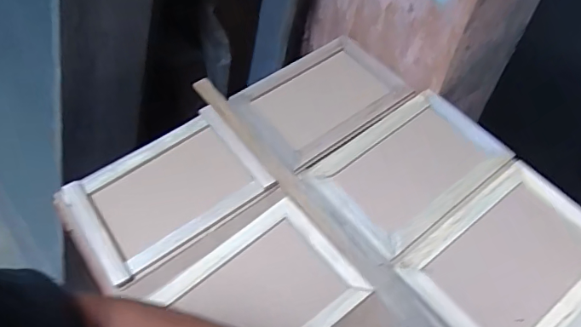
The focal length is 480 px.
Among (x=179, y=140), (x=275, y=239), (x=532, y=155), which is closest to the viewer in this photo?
(x=275, y=239)

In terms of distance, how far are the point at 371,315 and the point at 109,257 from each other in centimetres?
39.8

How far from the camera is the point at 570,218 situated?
0.749 metres

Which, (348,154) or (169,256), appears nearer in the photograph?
(169,256)

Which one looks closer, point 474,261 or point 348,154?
point 474,261

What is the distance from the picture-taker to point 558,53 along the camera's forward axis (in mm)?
864

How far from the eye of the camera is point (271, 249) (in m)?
0.761

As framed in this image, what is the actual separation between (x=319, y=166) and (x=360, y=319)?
256 millimetres

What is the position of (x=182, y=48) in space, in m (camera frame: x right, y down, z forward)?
(-0.252, -0.268, 1.119)

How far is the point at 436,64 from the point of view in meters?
0.849

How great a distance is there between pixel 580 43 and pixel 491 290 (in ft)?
1.546

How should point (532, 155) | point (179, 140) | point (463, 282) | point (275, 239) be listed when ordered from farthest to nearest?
point (532, 155) → point (179, 140) → point (275, 239) → point (463, 282)

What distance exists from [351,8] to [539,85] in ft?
1.300

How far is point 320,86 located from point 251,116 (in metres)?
0.159

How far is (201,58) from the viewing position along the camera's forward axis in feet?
3.794

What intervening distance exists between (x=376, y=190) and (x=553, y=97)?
40.9 cm

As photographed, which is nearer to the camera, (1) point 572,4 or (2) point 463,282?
(2) point 463,282

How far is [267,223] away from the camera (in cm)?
75.9

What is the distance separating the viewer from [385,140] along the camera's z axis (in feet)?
2.740

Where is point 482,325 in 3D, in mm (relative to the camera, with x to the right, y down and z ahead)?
(264, 223, 658)

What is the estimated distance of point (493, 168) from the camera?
79.9cm

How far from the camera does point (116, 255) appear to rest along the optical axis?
72.2 cm

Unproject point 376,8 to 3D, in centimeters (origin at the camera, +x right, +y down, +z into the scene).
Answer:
(16.6, -30.0, 93.1)
